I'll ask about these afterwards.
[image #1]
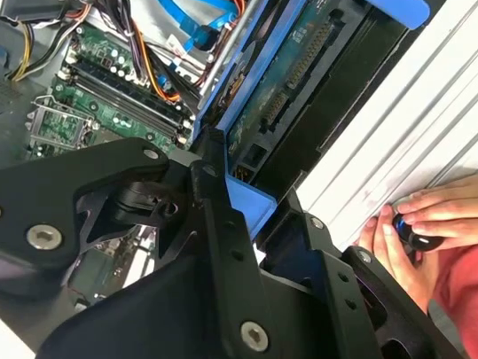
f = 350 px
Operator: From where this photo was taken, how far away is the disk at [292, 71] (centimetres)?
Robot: 11.8 cm.
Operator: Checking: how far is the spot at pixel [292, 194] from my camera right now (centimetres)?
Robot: 13.7 cm.
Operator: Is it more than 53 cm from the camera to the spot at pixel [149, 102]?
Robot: No.
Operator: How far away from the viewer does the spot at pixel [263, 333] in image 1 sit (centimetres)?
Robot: 6.5 cm.
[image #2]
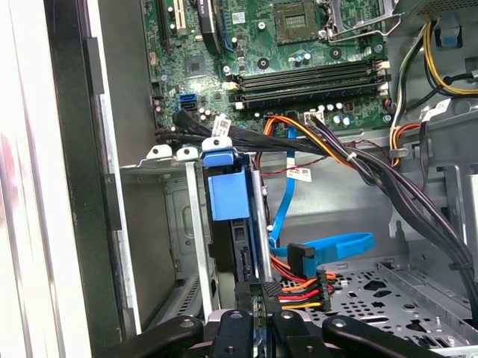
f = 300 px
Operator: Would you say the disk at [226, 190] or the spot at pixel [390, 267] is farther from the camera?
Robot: The spot at pixel [390, 267].
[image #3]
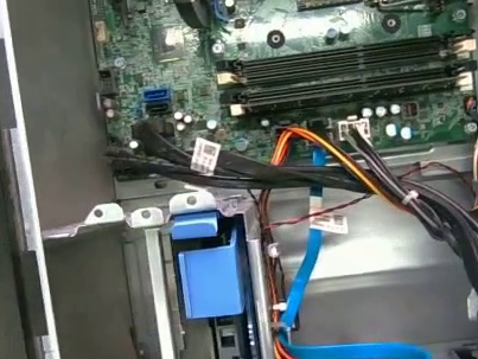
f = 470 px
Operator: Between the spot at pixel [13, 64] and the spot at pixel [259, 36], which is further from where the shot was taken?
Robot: The spot at pixel [259, 36].
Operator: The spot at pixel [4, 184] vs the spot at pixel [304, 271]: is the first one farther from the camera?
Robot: No.
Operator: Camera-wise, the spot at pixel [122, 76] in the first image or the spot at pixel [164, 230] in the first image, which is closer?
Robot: The spot at pixel [164, 230] in the first image.
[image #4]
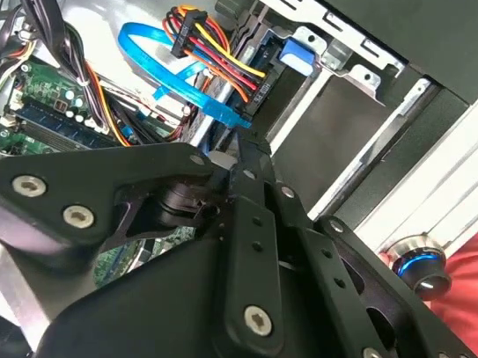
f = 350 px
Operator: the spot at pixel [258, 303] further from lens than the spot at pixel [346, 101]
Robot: No.
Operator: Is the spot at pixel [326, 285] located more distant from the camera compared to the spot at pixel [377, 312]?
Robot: No.
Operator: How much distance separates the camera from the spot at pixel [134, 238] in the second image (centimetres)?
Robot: 22.6 cm.
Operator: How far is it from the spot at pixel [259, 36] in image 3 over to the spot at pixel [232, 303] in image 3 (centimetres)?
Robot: 19.9 cm.
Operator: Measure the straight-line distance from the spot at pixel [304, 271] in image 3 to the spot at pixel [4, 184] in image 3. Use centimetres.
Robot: 16.3 cm.
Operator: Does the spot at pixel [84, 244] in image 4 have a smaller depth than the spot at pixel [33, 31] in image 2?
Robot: Yes.
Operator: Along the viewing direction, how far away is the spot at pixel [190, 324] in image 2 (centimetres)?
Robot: 10.5 cm.
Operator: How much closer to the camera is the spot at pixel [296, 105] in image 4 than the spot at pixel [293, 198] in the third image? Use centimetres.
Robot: 13.7 cm.
